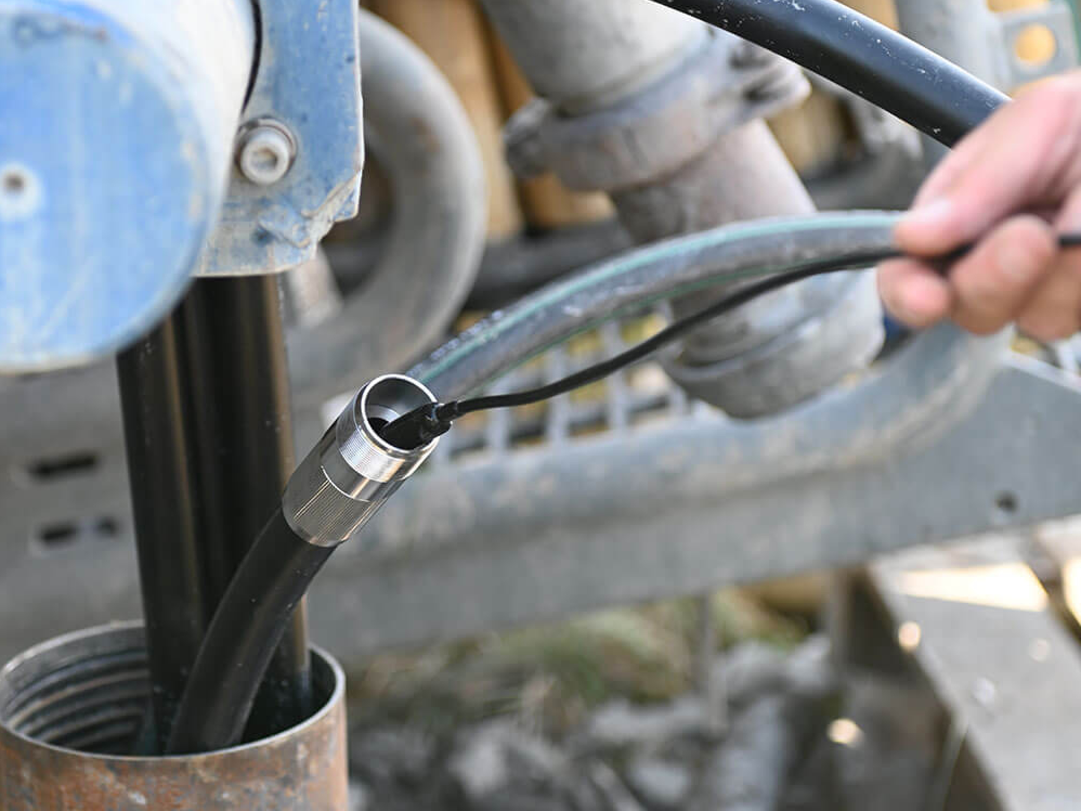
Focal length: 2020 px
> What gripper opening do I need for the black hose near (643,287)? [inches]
1.2
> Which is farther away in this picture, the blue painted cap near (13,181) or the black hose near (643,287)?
black hose
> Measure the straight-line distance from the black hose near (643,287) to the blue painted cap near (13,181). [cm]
45.8
